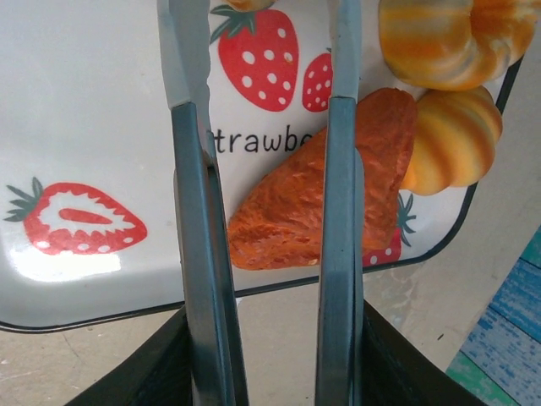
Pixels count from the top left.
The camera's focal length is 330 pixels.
Estimate depth: the surface at (128, 225). -> Estimated at 191 millimeters.
Depth check: which is nearer the camera, the surface at (440, 33) or the surface at (539, 173)? -> The surface at (440, 33) is closer.
Pick the farther one: the surface at (106, 226) or the surface at (282, 279). -> The surface at (282, 279), it's more distant.
how far away is the surface at (203, 144) from the camera in this shot -> Somewhere near 87 millimeters.
How far is the surface at (15, 385) from me, looking through this camera? -> Somewhere near 209 millimeters.
How distant is the surface at (539, 173) from the surface at (440, 33)? -> They're about 256 millimeters apart.
what's the real distance the surface at (106, 226) to the surface at (203, 144) -> 128 millimeters
